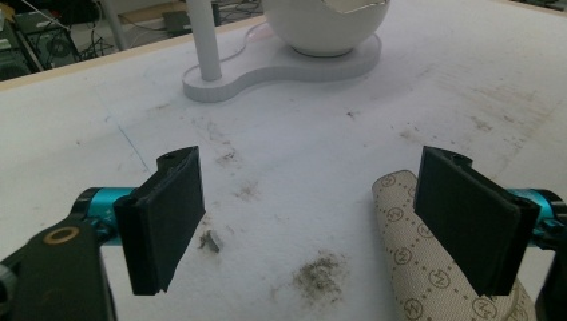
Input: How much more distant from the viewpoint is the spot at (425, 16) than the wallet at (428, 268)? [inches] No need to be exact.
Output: 14 inches
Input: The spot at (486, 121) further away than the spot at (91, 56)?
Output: no
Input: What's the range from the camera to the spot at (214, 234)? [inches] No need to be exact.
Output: 7 inches
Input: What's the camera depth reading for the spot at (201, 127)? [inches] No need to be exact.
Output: 10 inches
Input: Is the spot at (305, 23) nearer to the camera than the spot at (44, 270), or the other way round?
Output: the spot at (44, 270)
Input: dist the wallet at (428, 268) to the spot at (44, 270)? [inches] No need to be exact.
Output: 5 inches
